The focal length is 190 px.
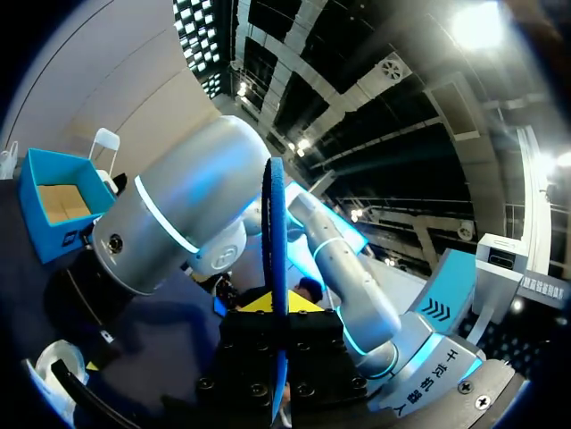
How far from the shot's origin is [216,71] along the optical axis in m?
6.249

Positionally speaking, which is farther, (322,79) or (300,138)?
(300,138)

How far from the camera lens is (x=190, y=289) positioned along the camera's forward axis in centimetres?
80.4

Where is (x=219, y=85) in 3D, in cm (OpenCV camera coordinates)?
(-310.6, -639.8, 701.9)

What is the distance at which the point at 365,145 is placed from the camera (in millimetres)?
6076

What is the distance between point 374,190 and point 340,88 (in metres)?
4.405

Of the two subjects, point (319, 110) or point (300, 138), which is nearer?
point (319, 110)

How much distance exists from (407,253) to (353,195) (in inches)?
153.93

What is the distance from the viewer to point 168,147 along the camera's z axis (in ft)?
6.670

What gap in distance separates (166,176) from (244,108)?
407.08 inches

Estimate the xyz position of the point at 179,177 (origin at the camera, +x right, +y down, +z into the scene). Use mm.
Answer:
(-81, -32, 129)

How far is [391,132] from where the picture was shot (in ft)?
16.014

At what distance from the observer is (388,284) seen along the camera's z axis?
8.017 feet

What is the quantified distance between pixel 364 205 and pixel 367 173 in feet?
6.094

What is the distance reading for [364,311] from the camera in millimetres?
294

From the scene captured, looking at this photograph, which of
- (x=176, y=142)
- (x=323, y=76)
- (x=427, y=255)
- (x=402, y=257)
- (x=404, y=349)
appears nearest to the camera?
(x=404, y=349)

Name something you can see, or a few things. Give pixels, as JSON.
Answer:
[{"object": "insole", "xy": [275, 232]}]

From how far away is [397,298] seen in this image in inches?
82.81
